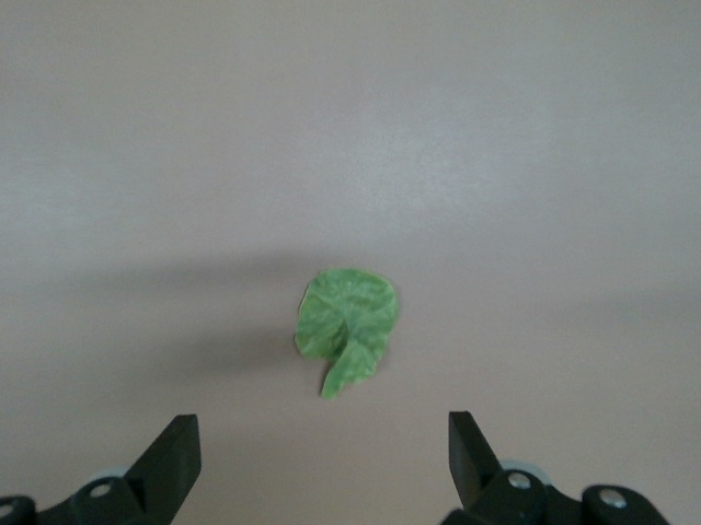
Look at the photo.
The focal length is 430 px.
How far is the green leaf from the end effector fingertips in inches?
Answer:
11.0 in
